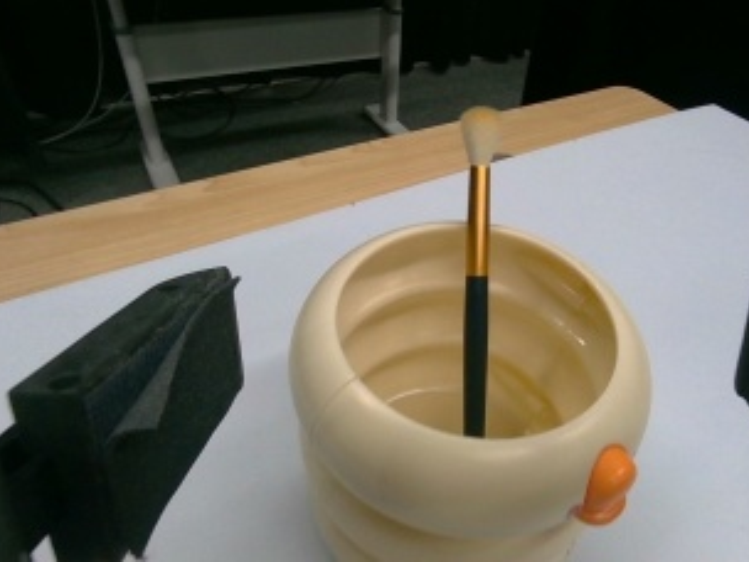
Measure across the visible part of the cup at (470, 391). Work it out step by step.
Physical span ≈ 9.3 cm
Opposite edges: (294, 391), (649, 391)
Span in the image = 649 - 294 = 355 px
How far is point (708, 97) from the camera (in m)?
1.15
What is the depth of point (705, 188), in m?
0.41
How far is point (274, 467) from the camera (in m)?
0.21
